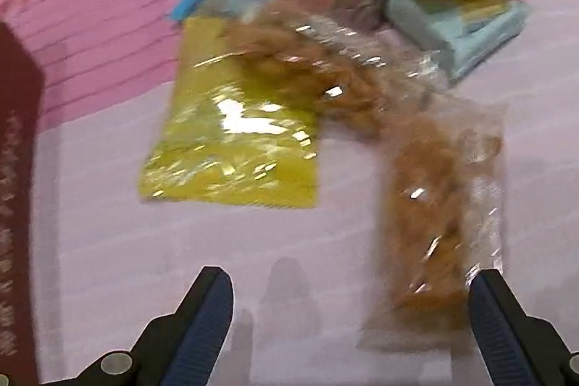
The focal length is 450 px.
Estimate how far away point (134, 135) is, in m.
0.19
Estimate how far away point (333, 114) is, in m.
0.18
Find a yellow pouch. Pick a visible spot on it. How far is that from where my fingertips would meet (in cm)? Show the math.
Where the fingertips would meet: pixel (347, 274), depth ≈ 13.1 cm
Yellow pouch: pixel (231, 143), depth ≈ 17.4 cm
Ahead = object depth - fingertip depth = 17.4 - 13.1 = 4.3 cm
Right of the fingertips ≈ -4.6 cm
Down from the fingertips ≈ -4.1 cm
Total distance = √(ahead² + right² + down²) = √(4.3² + (-4.6)² + (-4.1)²) = 7.5 cm
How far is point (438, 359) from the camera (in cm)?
13.6
